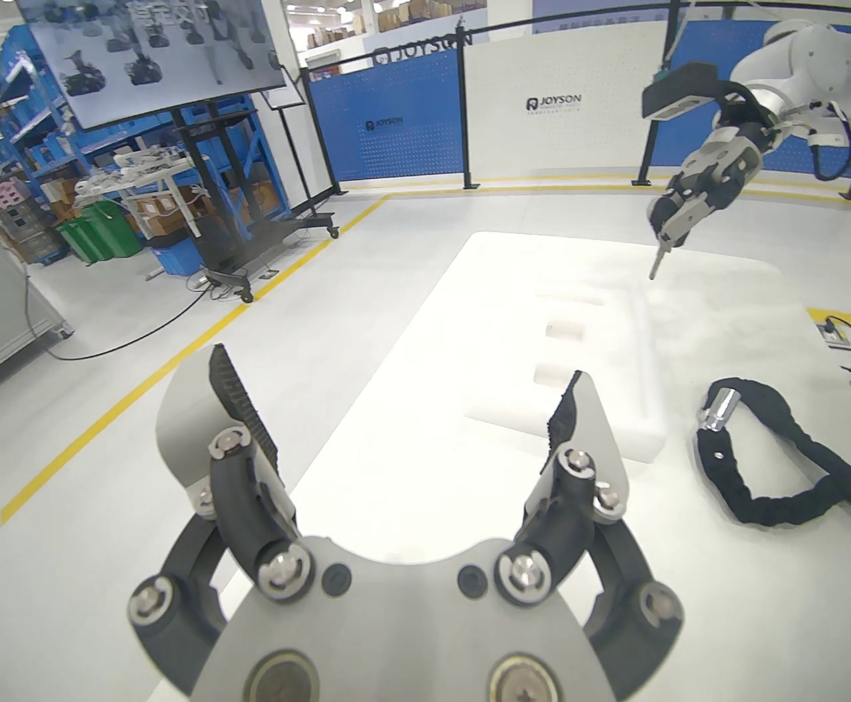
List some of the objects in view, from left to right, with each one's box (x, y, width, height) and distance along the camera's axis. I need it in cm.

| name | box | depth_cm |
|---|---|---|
| green plastic bin | [56, 218, 58, 45] | 308.2 |
| green plastic bin | [82, 201, 60, 56] | 290.1 |
| cardboard box | [135, 186, 62, 30] | 237.9 |
| cardboard box | [147, 211, 39, 25] | 236.3 |
| blue plastic bin | [151, 237, 52, 40] | 239.3 |
| cardboard box | [230, 180, 50, 45] | 275.1 |
| blue partition panel | [310, 50, 153, 131] | 284.8 |
| cardboard box | [408, 0, 23, 19] | 302.0 |
| white partition panel | [465, 22, 201, 157] | 228.8 |

